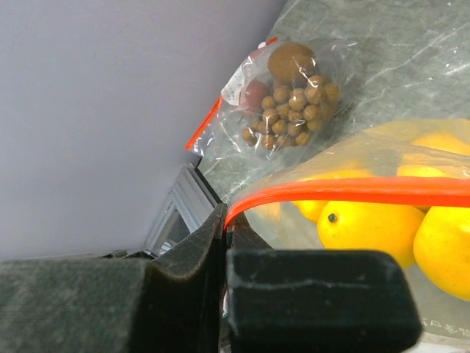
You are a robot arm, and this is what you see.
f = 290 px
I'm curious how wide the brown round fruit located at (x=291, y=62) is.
The brown round fruit located at (x=291, y=62): about 2.3 inches.

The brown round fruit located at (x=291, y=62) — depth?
The camera is 15.2 inches from the brown round fruit located at (x=291, y=62).

